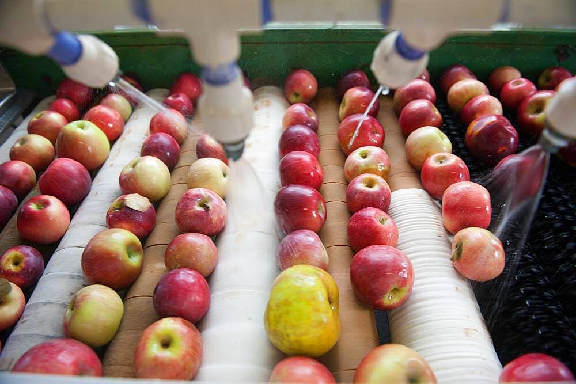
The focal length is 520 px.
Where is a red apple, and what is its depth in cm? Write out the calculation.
Location: (60, 359)
Edges: (18, 359), (99, 360)
Size in the image = √((99 - 18)² + (360 - 359)²) = 81 px
Physical size ≈ 8.0 cm
Depth = focal length · physical size / size in the image = 520 · 8.0 / 81 = 51.4 cm
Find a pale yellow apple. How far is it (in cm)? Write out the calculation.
Location: (303, 311)
Edges: (302, 354), (304, 264)
Size in the image = √((304 - 302)² + (354 - 264)²) = 90 px
Physical size ≈ 9.2 cm
Depth = focal length · physical size / size in the image = 520 · 9.2 / 90 = 53.2 cm
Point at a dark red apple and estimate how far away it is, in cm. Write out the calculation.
Location: (491, 138)
Edges: (466, 136), (517, 141)
Size in the image = √((517 - 466)² + (141 - 136)²) = 51 px
Physical size ≈ 7.7 cm
Depth = focal length · physical size / size in the image = 520 · 7.7 / 51 = 78.5 cm
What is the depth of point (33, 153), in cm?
83.7
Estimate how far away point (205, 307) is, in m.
0.611
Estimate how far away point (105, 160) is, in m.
0.855
